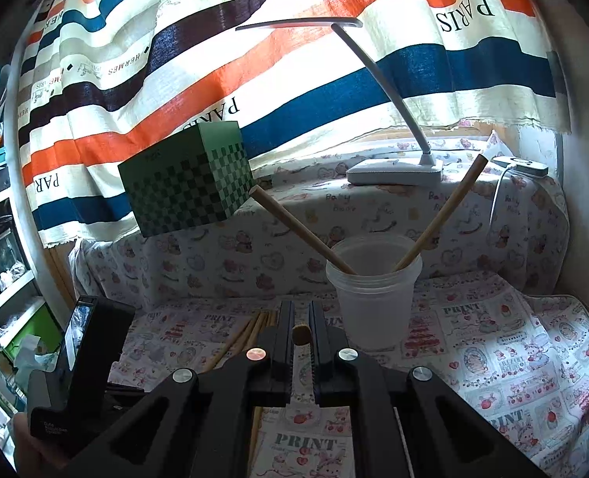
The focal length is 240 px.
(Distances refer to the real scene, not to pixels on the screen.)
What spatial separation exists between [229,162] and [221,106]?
0.545 ft

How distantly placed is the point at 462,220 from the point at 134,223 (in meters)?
0.582

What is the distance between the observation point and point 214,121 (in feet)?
1.313

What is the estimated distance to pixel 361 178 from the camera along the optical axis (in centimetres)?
30.1

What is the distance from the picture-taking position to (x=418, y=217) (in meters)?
0.281

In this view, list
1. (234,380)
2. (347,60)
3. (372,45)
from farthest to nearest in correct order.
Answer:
(347,60) > (372,45) > (234,380)

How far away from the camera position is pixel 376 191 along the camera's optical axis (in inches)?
11.06

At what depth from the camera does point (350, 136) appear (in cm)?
35.9

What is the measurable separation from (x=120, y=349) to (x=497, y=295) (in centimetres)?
40.0

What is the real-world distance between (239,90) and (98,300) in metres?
0.410

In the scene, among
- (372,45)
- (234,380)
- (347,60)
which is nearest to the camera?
(234,380)

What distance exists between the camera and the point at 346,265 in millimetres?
202

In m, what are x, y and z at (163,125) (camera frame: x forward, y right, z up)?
(0.350, -0.236, 0.205)

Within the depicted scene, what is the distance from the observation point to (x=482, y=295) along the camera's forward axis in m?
0.247

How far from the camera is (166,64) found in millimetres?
276

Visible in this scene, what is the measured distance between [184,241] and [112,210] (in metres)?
0.223

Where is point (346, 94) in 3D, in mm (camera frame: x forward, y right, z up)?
(327, 81, 231)

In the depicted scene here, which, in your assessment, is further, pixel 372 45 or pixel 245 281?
pixel 245 281

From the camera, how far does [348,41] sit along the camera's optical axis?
0.764ft

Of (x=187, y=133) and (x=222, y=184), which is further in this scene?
(x=222, y=184)

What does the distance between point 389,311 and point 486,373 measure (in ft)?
0.426

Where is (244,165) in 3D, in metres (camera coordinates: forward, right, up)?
(0.380, -0.083, 0.122)

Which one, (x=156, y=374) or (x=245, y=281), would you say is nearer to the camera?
(x=156, y=374)
